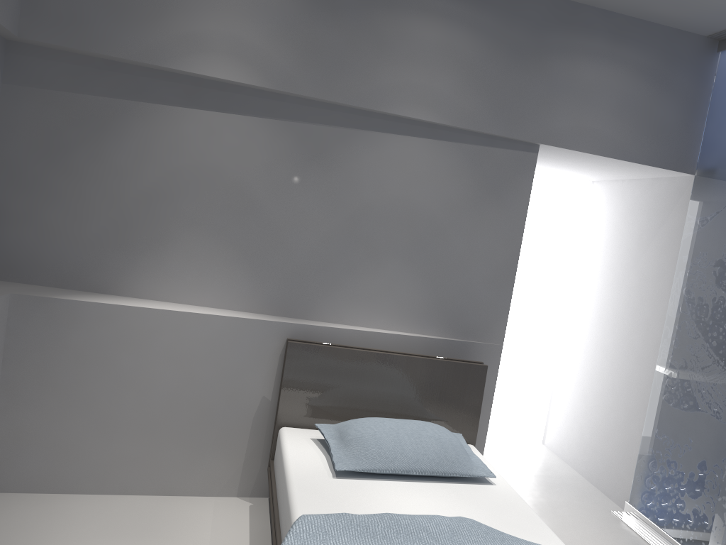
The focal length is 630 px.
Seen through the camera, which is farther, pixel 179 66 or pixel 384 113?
pixel 384 113

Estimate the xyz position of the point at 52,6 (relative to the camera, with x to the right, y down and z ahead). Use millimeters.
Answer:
(-1367, -1170, 2770)

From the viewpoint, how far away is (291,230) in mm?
3175

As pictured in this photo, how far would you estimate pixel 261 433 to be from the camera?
312 centimetres

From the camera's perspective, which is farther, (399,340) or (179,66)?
(399,340)

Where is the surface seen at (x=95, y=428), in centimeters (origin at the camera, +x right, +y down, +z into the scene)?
(-123, 72, 289)

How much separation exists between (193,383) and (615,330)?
2.68 meters

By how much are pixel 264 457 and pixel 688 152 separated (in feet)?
9.29

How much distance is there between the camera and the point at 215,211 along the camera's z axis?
3.10 m

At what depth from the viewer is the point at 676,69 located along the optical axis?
3.45m

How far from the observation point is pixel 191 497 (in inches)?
120

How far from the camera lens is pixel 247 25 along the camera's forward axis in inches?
116

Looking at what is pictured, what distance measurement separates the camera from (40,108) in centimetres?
291

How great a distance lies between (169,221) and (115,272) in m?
0.36

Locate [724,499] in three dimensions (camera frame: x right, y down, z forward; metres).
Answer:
(1.73, 1.08, 3.01)

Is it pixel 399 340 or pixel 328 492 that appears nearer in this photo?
pixel 328 492

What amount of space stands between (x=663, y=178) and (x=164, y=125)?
2896 mm

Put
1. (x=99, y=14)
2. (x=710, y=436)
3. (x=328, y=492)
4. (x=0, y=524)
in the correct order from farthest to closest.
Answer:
(x=710, y=436), (x=99, y=14), (x=0, y=524), (x=328, y=492)

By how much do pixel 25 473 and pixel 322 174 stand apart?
6.40 ft

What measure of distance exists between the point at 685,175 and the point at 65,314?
11.0 ft

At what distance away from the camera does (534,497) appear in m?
3.72

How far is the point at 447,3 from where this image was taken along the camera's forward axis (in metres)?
3.14

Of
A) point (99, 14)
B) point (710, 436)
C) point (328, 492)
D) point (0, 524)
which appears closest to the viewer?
point (328, 492)
